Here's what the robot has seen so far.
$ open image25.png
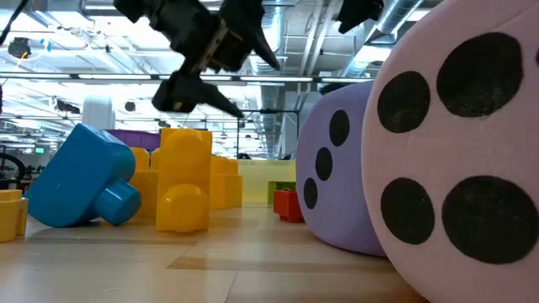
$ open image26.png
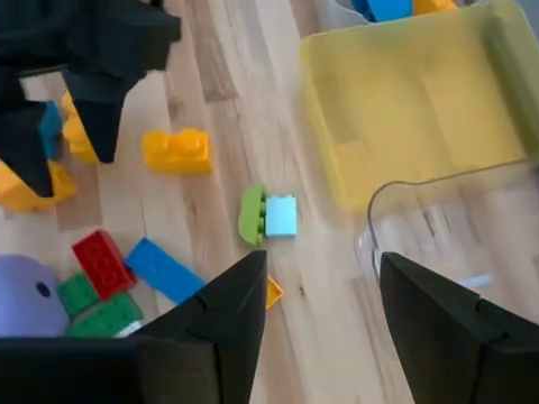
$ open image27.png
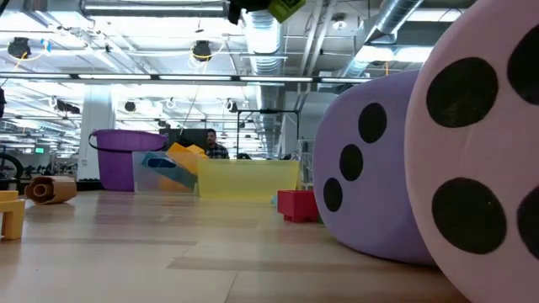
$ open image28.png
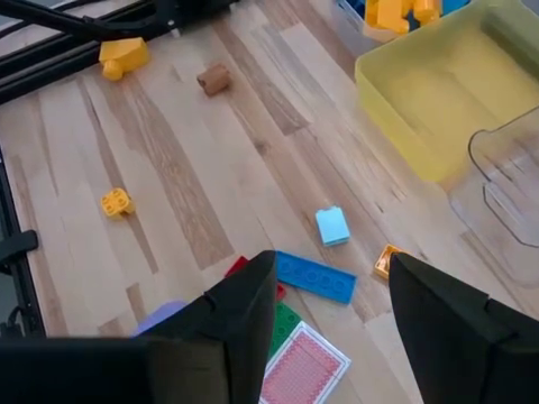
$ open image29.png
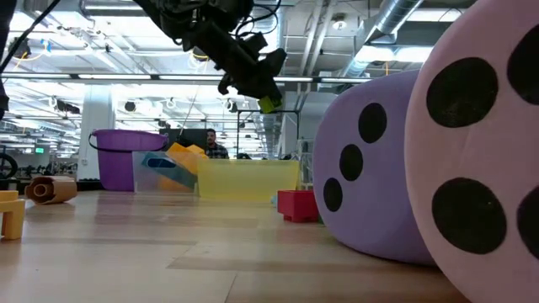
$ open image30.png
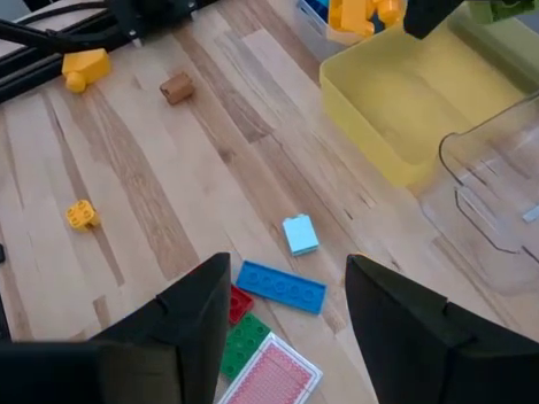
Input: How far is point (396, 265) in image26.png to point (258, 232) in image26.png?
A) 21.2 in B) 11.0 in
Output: B
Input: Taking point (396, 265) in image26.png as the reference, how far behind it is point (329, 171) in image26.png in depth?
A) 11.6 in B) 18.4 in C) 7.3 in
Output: A
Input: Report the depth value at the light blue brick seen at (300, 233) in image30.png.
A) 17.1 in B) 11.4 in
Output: A
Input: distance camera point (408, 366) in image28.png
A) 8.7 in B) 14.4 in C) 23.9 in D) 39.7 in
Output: B
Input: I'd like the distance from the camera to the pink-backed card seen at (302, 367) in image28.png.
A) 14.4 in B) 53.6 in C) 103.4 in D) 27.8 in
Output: A
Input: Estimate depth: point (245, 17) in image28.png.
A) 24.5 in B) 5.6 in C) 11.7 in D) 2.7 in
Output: A
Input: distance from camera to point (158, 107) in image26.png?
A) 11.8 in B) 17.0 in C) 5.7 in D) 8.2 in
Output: B
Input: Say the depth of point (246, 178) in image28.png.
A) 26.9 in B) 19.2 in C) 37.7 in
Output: B
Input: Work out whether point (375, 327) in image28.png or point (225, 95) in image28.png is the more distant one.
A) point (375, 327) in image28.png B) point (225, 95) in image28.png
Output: B
